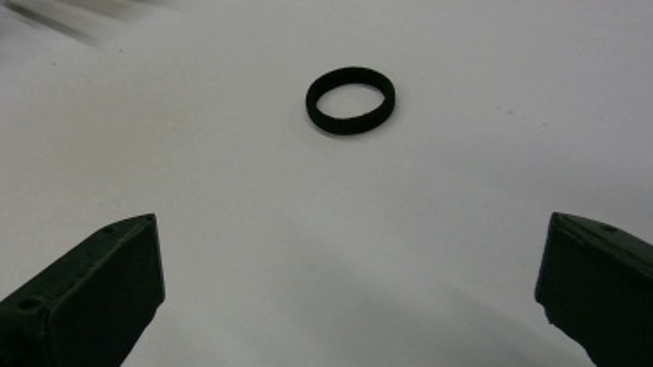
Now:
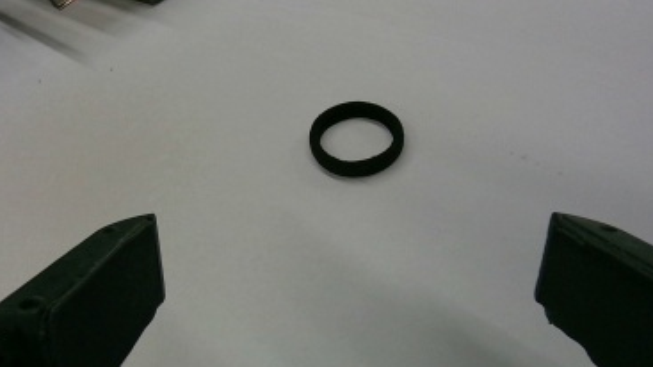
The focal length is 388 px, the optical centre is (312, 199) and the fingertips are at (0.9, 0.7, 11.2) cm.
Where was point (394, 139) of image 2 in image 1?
[385, 99]
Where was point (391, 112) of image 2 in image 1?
[383, 75]
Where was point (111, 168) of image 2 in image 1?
[119, 136]
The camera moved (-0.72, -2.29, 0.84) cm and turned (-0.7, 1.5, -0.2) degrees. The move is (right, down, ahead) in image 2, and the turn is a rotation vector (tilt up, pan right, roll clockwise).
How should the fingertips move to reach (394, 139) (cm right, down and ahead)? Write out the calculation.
Same point in image 1: (385, 99)
Lens distortion: small
With the camera's turn undone = (385, 99) rotated by (0.7, -1.5, 0.2) degrees = (375, 95)
Parallax in y = 95 - 139 = -44 px
Pixels from centre = 95 - 199 = -104 px
Depth = (focal length × move down - pixels from centre × move ahead) / parallax = (388 × (-2.29) - (-104) × 0.84) / (-44) = (-888.52 - (-87.36)) / (-44) = -801.16 / (-44) = 18.2 cm
Right of the camera = (x - centre x) × depth / focal length = (394 - 312) × 18.2 / 388 = 3.8 cm
Down from the camera = (y - centre y) × depth / focal length = (139 - 199) × 18.2 / 388 = -2.8 cm
From the fingertips = (right, down, depth) - fingertips = (3.8, -2.8, 18.2) - (0.9, 0.7, 11.2) = (2.9, -3.5, 7.0) cm
Is that point where the fingertips would close? no
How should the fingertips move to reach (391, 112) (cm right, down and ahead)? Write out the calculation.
Same point in image 1: (383, 75)
Lens distortion: small
With the camera's turn undone = (383, 75) rotated by (0.7, -1.5, 0.2) degrees = (373, 71)
Parallax in y = 71 - 112 = -41 px
Pixels from centre = 71 - 199 = -128 px
Depth = (focal length × move down - pixels from centre × move ahead) / parallax = (388 × (-2.29) - (-128) × 0.84) / (-41) = (-888.52 - (-107.52)) / (-41) = -781 / (-41) = 19.0 cm
Right of the camera = (x - centre x) × depth / focal length = (391 - 312) × 19.0 / 388 = 3.9 cm
Down from the camera = (y - centre y) × depth / focal length = (112 - 199) × 19.0 / 388 = -4.3 cm
From the fingertips = (right, down, depth) - fingertips = (3.9, -4.3, 19.0) - (0.9, 0.7, 11.2) = (3.0, -5.0, 7.8) cm
Is that point where the fingertips would close? no
